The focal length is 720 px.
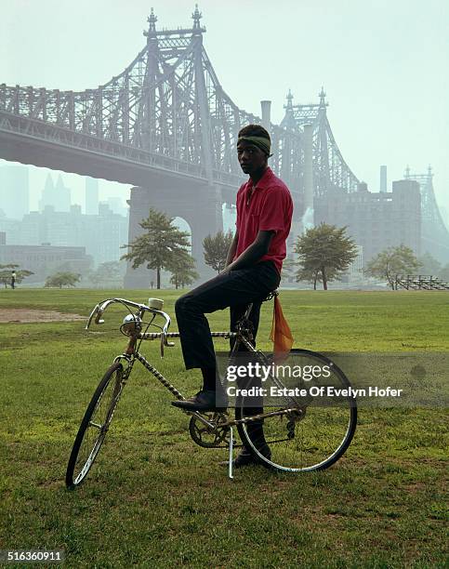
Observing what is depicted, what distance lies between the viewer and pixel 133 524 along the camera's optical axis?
3.14 metres

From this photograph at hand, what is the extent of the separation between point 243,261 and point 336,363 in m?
0.90

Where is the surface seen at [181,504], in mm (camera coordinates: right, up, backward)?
(-201, -1031, -3396)

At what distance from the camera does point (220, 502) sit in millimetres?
3439

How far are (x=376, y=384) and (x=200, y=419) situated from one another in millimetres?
3391

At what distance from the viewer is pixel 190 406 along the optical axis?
366 cm

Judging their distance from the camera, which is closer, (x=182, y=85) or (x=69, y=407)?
(x=69, y=407)

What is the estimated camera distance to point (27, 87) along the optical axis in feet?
158

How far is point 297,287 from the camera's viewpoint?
6931 cm

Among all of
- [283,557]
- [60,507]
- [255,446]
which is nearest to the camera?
[283,557]

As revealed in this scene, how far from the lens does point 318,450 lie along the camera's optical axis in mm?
4250

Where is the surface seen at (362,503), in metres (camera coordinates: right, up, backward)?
(0.66, -1.05, -3.46)

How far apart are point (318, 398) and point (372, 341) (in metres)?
7.28

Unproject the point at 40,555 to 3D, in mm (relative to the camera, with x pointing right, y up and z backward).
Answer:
(-718, -1057, -2824)

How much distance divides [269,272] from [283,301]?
2167 centimetres

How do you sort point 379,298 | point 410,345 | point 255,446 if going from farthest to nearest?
1. point 379,298
2. point 410,345
3. point 255,446

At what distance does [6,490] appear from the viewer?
363 centimetres

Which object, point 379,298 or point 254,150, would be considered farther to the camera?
point 379,298

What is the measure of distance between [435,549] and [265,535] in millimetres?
687

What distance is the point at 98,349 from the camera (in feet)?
31.9

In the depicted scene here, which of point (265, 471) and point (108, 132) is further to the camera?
point (108, 132)

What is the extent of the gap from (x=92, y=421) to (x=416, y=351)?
703 centimetres

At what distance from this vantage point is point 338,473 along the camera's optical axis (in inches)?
153
